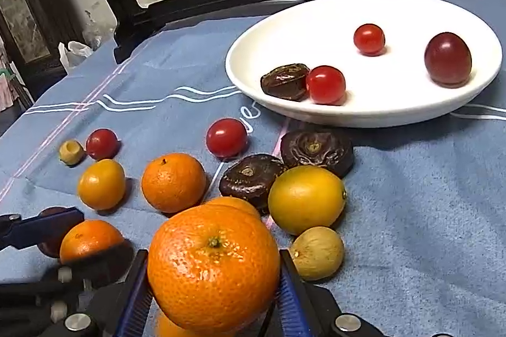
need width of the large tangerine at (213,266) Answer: Around 4.2 centimetres, I'd say.
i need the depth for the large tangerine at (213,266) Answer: 9.6 centimetres or so.
